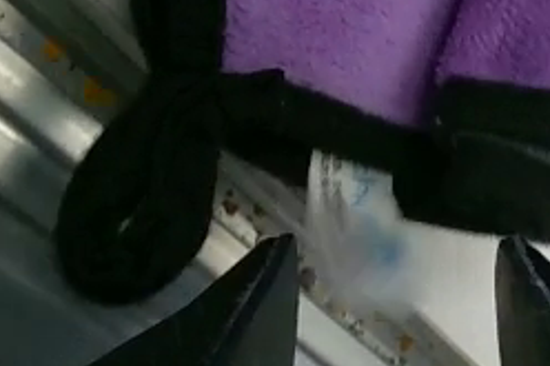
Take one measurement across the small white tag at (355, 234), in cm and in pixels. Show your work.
Actual size ≈ 2.0 cm
Endpoints: (307, 234), (406, 234)
Size in pixels = 406 − 307 = 99 px
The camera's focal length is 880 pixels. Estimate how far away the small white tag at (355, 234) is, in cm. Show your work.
Depth = focal length × actual size / size in pixels = 880 × 2.0 / 99 = 17.8 cm
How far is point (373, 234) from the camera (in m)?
0.17
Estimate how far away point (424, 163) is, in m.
0.16
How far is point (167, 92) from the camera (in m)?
0.15
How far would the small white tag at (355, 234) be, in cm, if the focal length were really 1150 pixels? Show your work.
Depth = focal length × actual size / size in pixels = 1150 × 2.0 / 99 = 23.2 cm
